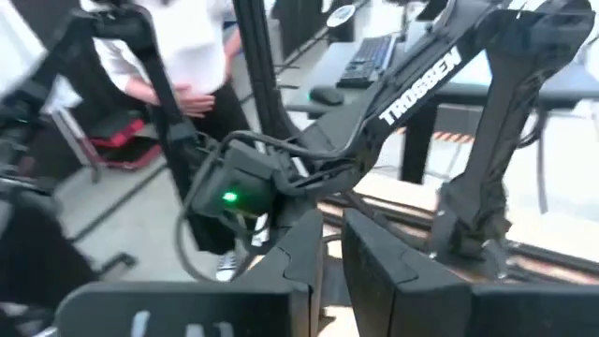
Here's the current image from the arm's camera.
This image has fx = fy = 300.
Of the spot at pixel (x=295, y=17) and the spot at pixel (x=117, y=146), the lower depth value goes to the spot at pixel (x=117, y=146).
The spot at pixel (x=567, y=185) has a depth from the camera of 5.5 feet.
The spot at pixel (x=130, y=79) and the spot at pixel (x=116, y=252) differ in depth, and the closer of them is the spot at pixel (x=130, y=79).
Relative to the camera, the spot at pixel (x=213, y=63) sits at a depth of 3.1 feet.
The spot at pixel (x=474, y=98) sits 2.4 feet from the camera.
